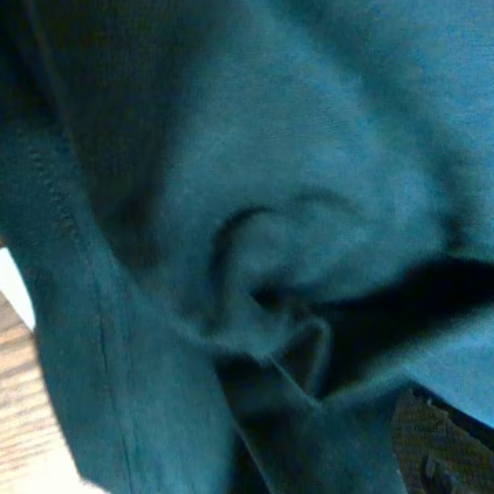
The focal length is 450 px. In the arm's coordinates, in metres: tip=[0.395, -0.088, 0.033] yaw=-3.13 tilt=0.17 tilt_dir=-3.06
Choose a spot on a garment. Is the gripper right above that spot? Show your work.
Garment: at (294, 183)
Where the gripper would land: (160, 311)
Error right in the image: about 0.034 m
Error up in the image: about 0.038 m
Image right, in the arm's axes = (cos(yaw), sin(yaw)) = (cos(-3.13), sin(-3.13)) = (-1.000, -0.012)
Image up, in the arm's axes = (-sin(yaw), cos(yaw)) = (0.012, -1.000)
Move = error right * image right + error up * image up = 0.034 * (-1.000, -0.012) + 0.038 * (0.012, -1.000) = (-0.034, -0.038) m
Goal = tip + move = (0.395, -0.088) + (-0.034, -0.038) = (0.361, -0.126) m
Length of the move = sqrt((-0.034)^2 + (-0.038)^2) = 0.051 m
Lined up (within 0.02 m)? 0.051 >= 0.02, so no
